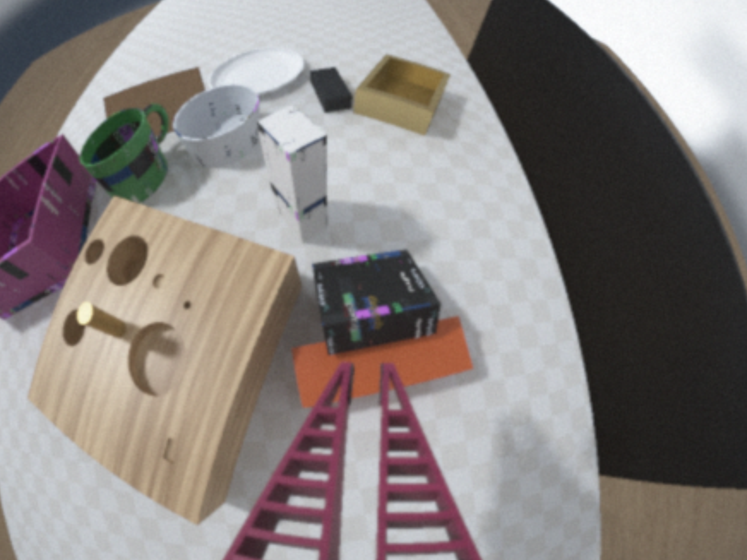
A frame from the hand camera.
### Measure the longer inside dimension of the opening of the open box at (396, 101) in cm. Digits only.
9

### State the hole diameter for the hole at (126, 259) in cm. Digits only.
5

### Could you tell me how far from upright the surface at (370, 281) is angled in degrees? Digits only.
58

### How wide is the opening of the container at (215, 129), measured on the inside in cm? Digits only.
9

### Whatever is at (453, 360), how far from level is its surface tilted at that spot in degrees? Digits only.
0

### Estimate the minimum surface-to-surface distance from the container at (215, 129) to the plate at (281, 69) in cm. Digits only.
3

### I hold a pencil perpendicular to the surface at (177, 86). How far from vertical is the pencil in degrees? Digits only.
57

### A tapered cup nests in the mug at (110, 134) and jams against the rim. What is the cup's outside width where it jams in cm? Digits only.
8

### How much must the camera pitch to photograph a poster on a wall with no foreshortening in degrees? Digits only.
67

